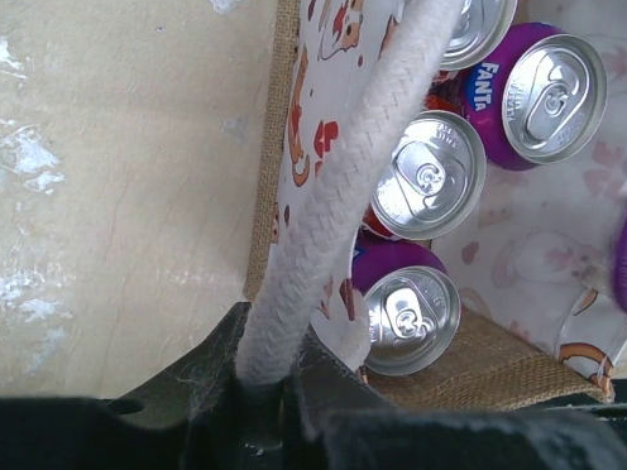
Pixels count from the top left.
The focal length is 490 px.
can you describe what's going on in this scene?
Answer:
a burlap container with a white printed lining holds several soda cans, some of them purple with a fanta label. a thick white braided rope handle crosses in front of it, and dark gripper parts show along the bottom. to the left is a worn beige surface with pale scuffed patches.
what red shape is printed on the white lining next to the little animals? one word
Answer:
heart
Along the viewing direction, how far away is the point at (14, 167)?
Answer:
Around 25.3 cm
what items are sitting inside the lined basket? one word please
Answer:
cans
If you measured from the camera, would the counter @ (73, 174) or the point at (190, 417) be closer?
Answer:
The point at (190, 417)
